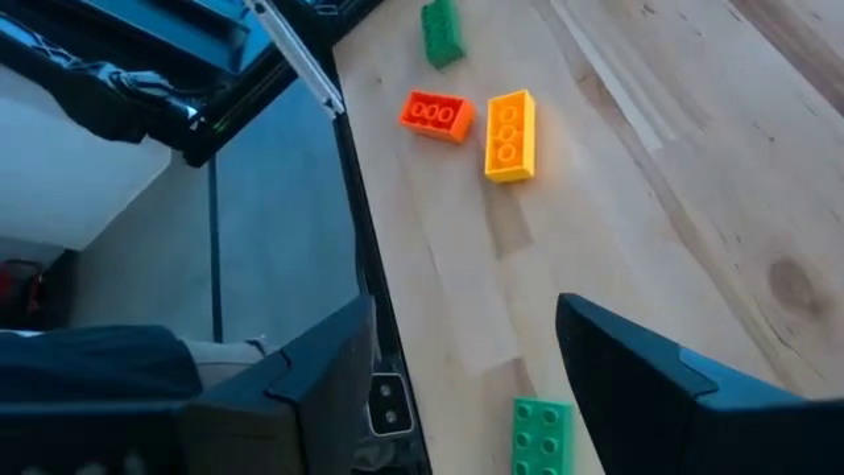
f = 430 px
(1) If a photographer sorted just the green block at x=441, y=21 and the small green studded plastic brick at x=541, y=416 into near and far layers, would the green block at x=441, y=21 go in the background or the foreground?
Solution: the background
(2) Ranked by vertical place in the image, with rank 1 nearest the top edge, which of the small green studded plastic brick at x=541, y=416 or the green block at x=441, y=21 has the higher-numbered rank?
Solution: the small green studded plastic brick
